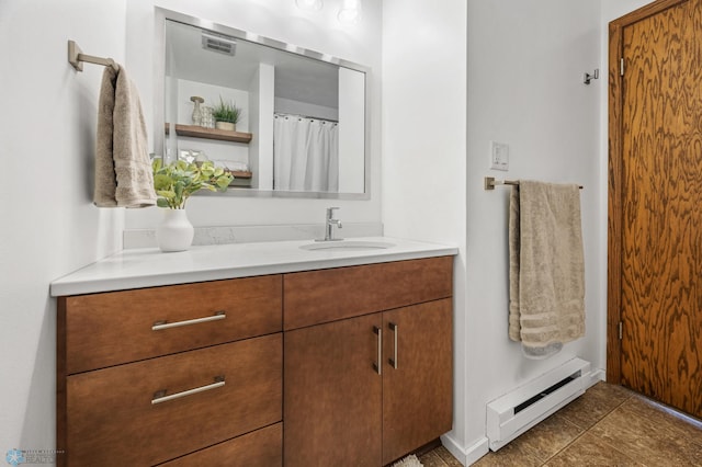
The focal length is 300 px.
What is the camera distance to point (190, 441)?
782 mm

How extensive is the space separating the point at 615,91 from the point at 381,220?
5.00 ft

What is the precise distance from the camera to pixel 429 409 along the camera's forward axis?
1.21 meters

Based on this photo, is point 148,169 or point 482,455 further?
point 482,455

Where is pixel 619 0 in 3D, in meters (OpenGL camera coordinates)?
(1.51, 1.31, -1.69)

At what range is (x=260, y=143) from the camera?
1461 mm

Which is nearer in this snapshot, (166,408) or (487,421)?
(166,408)

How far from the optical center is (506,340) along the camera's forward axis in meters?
1.38

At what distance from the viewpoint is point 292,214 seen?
154cm

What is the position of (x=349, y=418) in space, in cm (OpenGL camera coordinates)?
(-1, -63, -103)

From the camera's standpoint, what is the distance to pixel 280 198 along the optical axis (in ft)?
4.94

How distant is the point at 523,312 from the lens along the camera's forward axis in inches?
51.9

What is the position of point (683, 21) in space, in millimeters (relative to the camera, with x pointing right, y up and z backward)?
(1634, 1042, -1475)

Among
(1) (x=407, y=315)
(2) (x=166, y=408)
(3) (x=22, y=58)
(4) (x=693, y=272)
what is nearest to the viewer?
(3) (x=22, y=58)

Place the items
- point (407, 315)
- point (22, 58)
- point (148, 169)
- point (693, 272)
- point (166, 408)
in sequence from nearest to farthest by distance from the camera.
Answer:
1. point (22, 58)
2. point (166, 408)
3. point (148, 169)
4. point (407, 315)
5. point (693, 272)

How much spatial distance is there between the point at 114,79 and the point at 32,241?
49cm

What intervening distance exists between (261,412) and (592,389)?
74.2 inches

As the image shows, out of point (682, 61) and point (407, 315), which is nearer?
point (407, 315)

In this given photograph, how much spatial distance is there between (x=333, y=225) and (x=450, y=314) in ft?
2.25

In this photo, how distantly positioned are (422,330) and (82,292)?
1.05 m

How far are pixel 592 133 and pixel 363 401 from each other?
194 cm

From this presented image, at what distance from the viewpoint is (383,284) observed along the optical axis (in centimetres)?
108

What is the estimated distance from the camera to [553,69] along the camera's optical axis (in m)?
1.53
